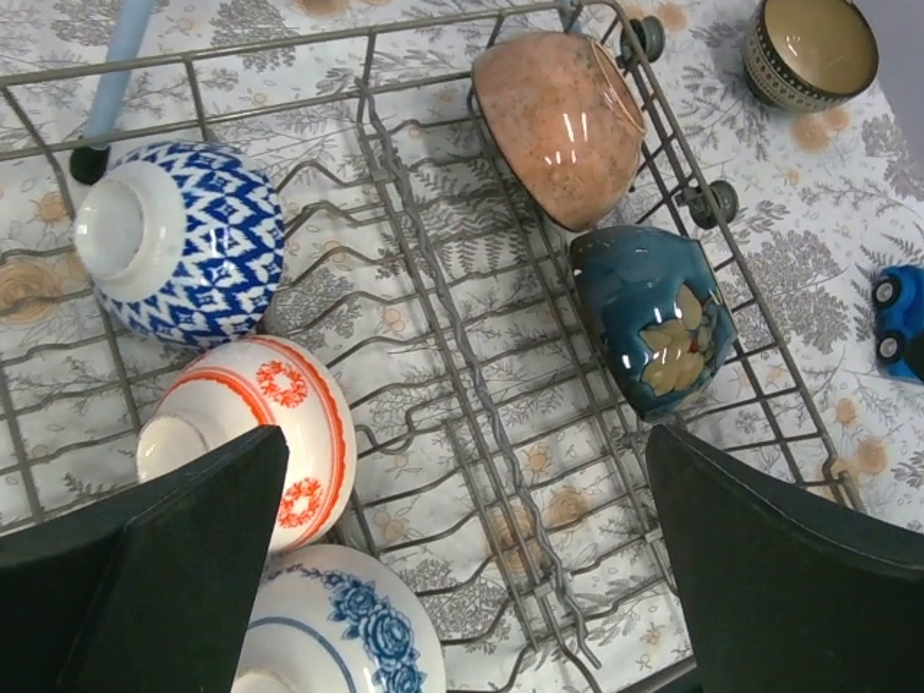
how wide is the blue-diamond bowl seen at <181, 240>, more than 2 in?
Yes
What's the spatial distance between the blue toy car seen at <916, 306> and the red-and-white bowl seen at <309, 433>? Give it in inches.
About 18.9 in
